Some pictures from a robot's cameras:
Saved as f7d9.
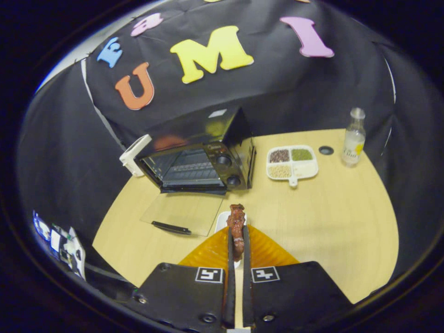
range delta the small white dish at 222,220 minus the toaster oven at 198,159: -23 cm.
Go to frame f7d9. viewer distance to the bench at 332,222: 25 cm.
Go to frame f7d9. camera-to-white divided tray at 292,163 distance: 42 cm.
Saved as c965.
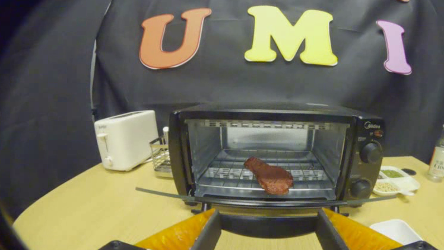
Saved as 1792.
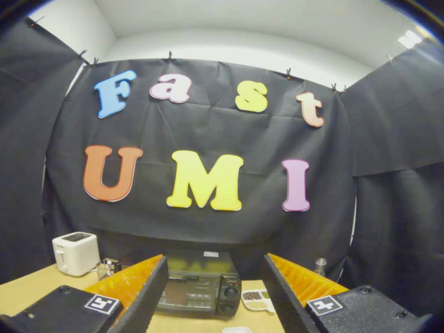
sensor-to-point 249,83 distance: 109 cm.
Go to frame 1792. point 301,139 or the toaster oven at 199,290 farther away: Point 301,139.
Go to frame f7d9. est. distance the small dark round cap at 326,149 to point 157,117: 86 cm.
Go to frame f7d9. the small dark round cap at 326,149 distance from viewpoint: 43 cm.
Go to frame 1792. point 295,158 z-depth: 98 cm.
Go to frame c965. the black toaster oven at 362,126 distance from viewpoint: 22 cm.
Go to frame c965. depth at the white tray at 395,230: 15 cm.
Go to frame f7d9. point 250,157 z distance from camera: 46 cm.
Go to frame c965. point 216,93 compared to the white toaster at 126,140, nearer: The white toaster at 126,140.
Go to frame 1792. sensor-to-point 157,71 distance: 103 cm.
